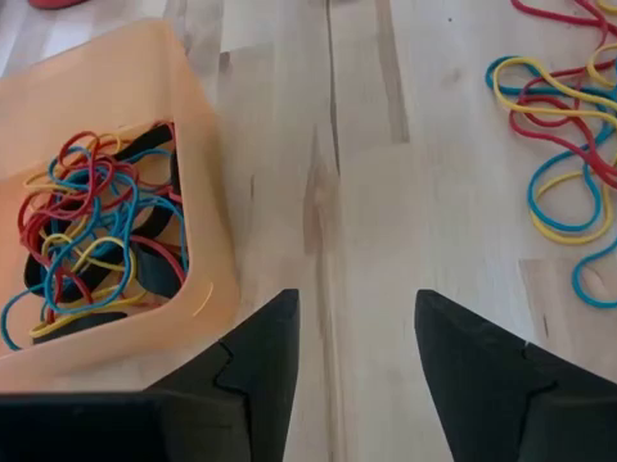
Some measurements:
depth from camera for pixel column 53, row 352
Answer:
0.185m
Taking depth into account, what's the distance between pixel column 81, row 300 and pixel column 246, row 211?
Answer:
0.109m
In this picture, how far from the camera is pixel column 391, row 146?
Answer:
0.243m
